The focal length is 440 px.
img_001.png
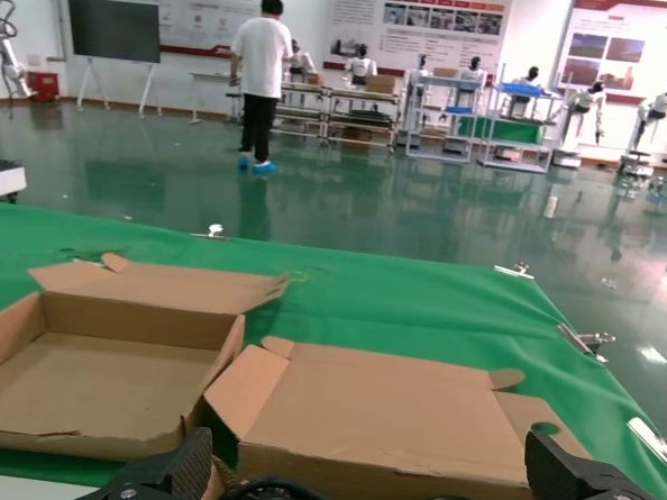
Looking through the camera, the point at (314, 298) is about 0.7 m away.
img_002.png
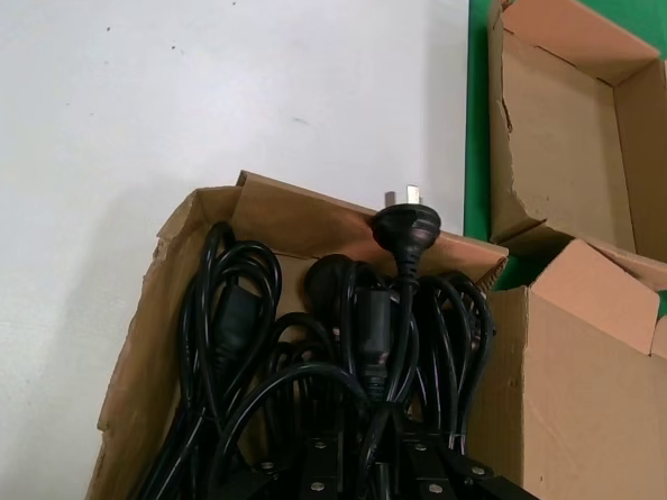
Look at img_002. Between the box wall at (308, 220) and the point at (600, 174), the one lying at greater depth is the point at (600, 174).
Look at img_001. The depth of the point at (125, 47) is 6.1 m.
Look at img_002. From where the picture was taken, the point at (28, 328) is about 0.2 m away.
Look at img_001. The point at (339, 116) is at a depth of 6.1 m.
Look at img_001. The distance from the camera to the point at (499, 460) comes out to 0.4 m.
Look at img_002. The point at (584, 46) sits 0.4 m from the camera.
